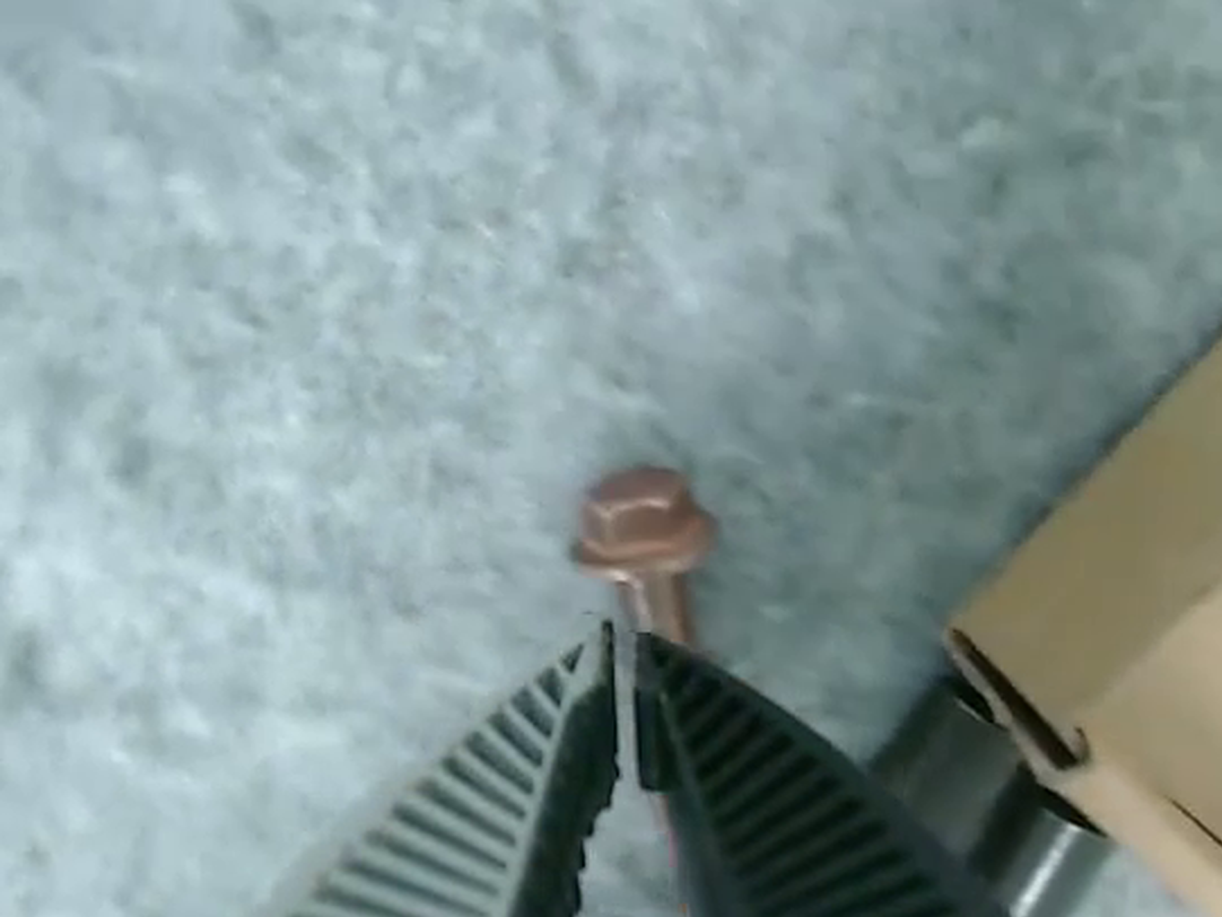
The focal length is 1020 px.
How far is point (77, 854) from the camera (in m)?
0.153
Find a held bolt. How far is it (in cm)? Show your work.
Position in the image: (642, 527)
Endpoints: (576, 536), (702, 562)
Size in the image = sqrt((702 - 576)^2 + (562 - 536)^2) = 129 px
Physical size: about 1.8 cm
Depth = focal length * physical size / size in the image = 1020 * 1.8 / 129 = 14.2 cm
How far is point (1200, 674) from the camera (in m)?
0.158
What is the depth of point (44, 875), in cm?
15.3
